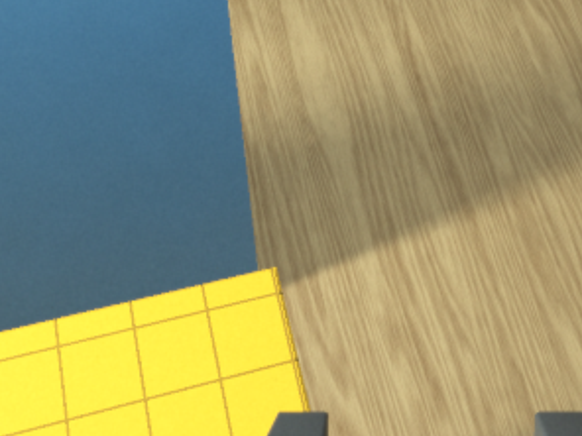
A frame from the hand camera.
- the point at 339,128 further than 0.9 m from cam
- Yes.
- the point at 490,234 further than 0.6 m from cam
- Yes.
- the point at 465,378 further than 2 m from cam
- No.
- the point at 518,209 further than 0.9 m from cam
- Yes.
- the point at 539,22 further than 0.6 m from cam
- Yes.
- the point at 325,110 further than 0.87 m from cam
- Yes.
